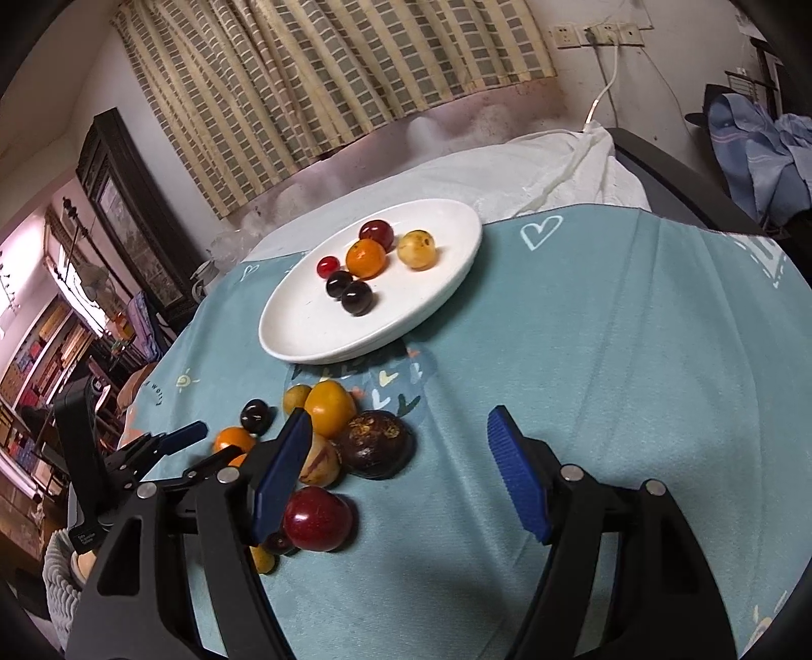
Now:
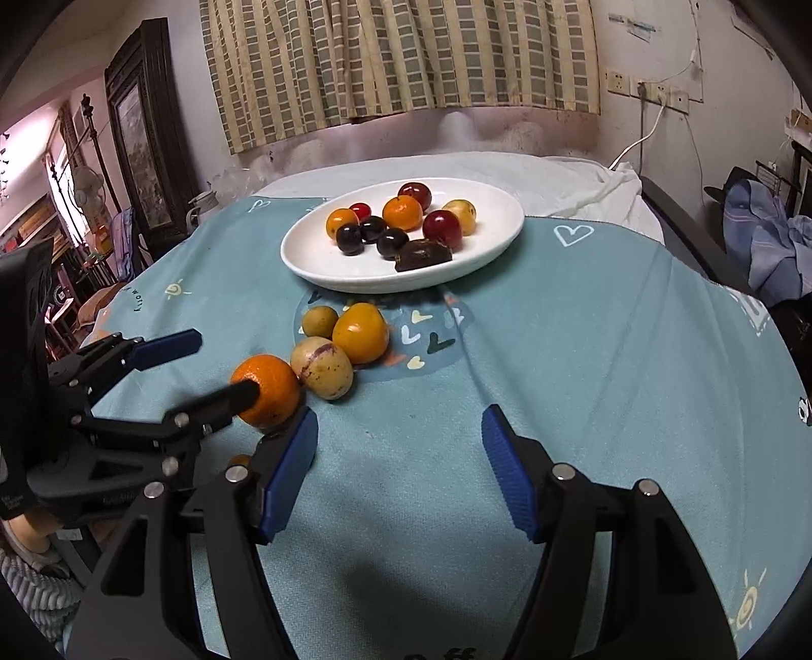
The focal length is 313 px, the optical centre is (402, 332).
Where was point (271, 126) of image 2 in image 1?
[247, 183]
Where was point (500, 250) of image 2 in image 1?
[461, 278]
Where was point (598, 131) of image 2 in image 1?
[562, 93]
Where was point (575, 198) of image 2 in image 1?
[542, 183]
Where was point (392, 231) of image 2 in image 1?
[354, 284]
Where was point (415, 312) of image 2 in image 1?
[382, 374]
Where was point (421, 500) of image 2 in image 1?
[393, 568]
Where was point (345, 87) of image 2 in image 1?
[302, 128]
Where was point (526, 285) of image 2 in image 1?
[491, 313]
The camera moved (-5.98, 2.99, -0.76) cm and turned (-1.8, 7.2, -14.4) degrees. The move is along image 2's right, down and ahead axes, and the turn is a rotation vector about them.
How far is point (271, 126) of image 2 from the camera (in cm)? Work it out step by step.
In image 1: (247, 183)
Lens distortion: too large to triangulate
Depth by eye ≈ 97.8 cm
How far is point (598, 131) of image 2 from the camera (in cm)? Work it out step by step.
In image 1: (562, 93)
Lens distortion: too large to triangulate
Depth by eye ≈ 74.2 cm
